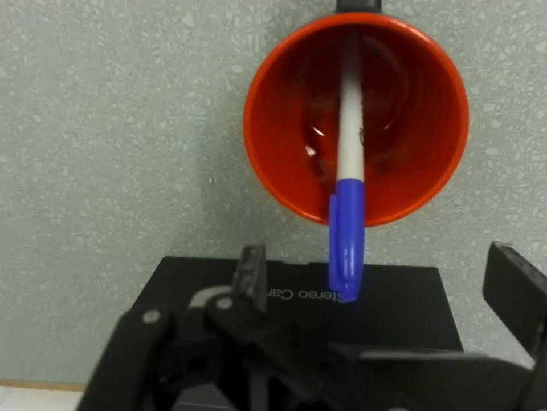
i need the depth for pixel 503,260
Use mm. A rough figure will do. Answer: 142 millimeters.
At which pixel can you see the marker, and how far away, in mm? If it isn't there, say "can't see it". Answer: 350,240, 168 millimeters
